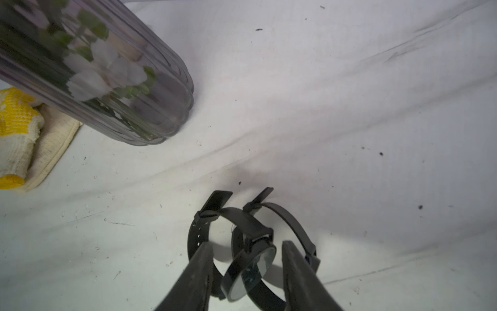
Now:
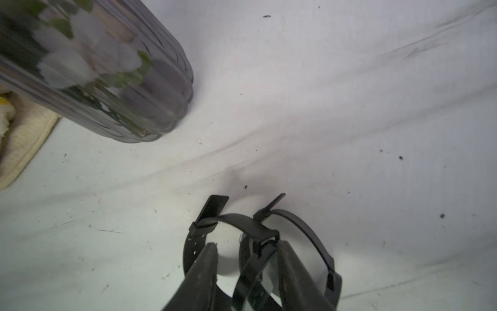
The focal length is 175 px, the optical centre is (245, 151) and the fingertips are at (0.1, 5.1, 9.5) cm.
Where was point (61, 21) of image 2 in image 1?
[84, 48]
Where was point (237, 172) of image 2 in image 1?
[232, 170]
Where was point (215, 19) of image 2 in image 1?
[213, 34]
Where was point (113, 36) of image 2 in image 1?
[124, 57]
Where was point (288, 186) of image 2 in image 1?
[277, 182]
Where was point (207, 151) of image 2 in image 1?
[206, 152]
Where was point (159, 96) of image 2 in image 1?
[163, 104]
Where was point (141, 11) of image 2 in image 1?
[147, 35]
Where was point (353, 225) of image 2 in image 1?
[336, 216]
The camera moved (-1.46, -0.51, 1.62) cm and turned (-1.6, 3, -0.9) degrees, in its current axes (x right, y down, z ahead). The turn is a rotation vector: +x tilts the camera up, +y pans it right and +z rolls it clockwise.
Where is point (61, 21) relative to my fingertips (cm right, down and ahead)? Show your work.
Match in image 1: (84, 48)
Lens distortion: small
Corrected for the turn = (84, 48) rotated by (1.6, -3, 0.9) degrees = (65, 33)
Shift in y = 33 - 21 = 12 px
Pixels from centre = 33 - 151 = -118 px
Depth = (focal length * move down - pixels from centre * move ahead) / shift = (175 * (-0.51) - (-118) * 1.62) / 12 = (-89.25 - (-191.16)) / 12 = 101.91 / 12 = 8.5 cm
Right of the camera: about -9.0 cm
Down from the camera: about -5.9 cm
From the fingertips = (right, down, depth) - fingertips = (-9.0, -5.9, 8.5) - (0.1, 5.1, 9.5) = (-9.1, -11.0, -1.0) cm
Between the fingers? no
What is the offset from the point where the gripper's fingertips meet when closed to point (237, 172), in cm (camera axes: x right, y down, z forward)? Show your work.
Match in image 1: (232, 170)
Lens distortion: small
Corrected for the turn = (232, 170) rotated by (1.6, -3, 0.9) degrees = (223, 165)
Shift in x = 223 - 237 = -14 px
Pixels from centre = 223 - 245 = -22 px
Depth = (focal length * move right - pixels from centre * move ahead) / shift = (175 * (-1.46) - (-22) * 1.62) / (-14) = (-255.5 - (-35.64)) / (-14) = -219.86 / (-14) = 15.7 cm
Right of the camera = (x - centre x) * depth / focal length = (237 - 245) * 15.7 / 175 = -0.7 cm
Down from the camera = (y - centre y) * depth / focal length = (172 - 151) * 15.7 / 175 = 1.9 cm
From the fingertips = (right, down, depth) - fingertips = (-0.7, 1.9, 15.7) - (0.1, 5.1, 9.5) = (-0.8, -3.2, 6.2) cm
Between the fingers? no
